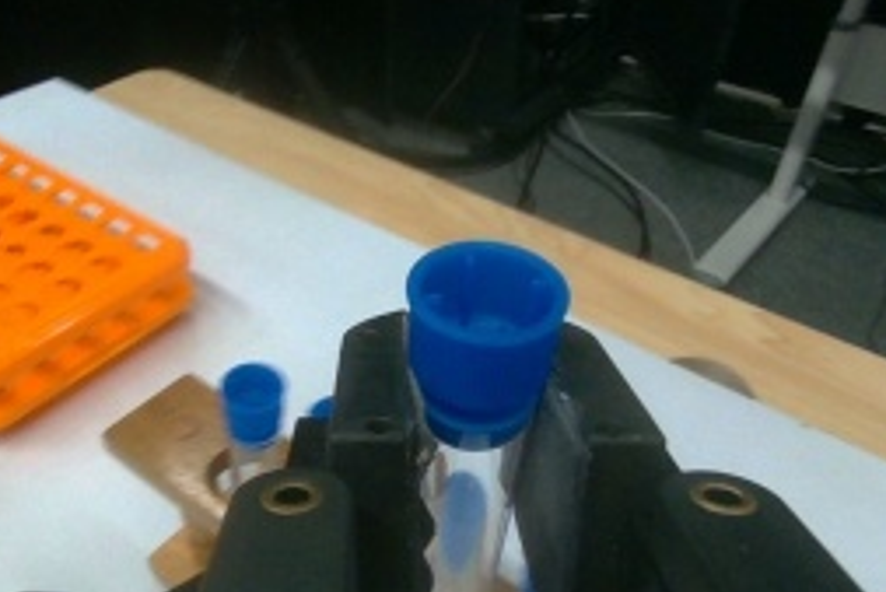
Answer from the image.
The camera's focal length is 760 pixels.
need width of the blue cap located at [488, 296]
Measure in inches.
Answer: Approx. 0.5 inches
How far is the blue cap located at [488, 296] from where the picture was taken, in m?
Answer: Approx. 0.072 meters
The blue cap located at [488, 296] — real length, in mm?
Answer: Approx. 20 millimeters
